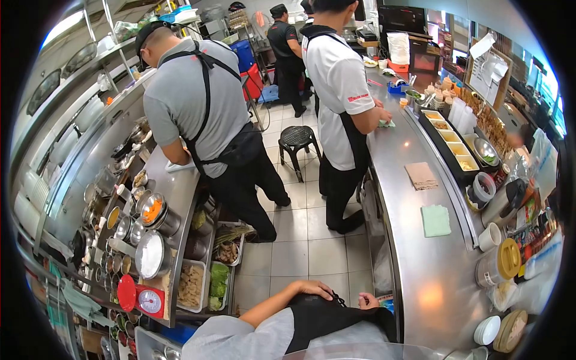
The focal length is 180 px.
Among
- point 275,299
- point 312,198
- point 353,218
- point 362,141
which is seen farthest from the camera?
point 312,198

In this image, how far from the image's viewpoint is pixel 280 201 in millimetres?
1719

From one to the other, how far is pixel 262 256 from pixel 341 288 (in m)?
0.71

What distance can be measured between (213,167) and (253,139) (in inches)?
9.47

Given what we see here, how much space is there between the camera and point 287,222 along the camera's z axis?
1.65 metres

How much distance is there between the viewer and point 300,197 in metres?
1.81

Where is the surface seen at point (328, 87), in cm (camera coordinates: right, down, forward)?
(12.9, -31.5, 56.1)

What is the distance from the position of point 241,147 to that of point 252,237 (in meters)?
0.86

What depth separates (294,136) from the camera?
1666mm

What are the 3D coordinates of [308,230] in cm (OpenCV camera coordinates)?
(15.0, 43.4, 155.6)

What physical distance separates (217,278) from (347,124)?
1.21 meters

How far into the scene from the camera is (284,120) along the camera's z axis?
277.9 cm

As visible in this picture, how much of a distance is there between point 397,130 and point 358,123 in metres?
0.42

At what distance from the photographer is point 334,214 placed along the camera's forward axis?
134.7 cm

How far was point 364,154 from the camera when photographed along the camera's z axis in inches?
34.34

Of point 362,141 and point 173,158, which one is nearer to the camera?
point 173,158

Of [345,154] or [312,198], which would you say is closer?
[345,154]

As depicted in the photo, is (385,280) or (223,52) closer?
(223,52)

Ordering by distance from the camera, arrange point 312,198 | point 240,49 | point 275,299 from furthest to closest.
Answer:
point 240,49
point 312,198
point 275,299

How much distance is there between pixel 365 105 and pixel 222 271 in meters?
1.28

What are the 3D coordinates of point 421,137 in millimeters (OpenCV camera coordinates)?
(694, -225, 776)

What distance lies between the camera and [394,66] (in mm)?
1309

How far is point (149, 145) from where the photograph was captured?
195.2cm
